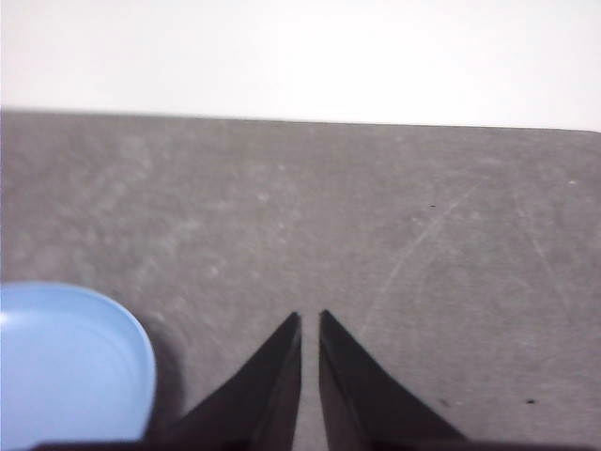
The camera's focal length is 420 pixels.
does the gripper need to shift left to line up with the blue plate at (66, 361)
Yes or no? yes
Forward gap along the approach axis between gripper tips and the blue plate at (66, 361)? 11.1 cm
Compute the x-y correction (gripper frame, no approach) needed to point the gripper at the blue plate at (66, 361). left 15.0 cm, then down 10.2 cm
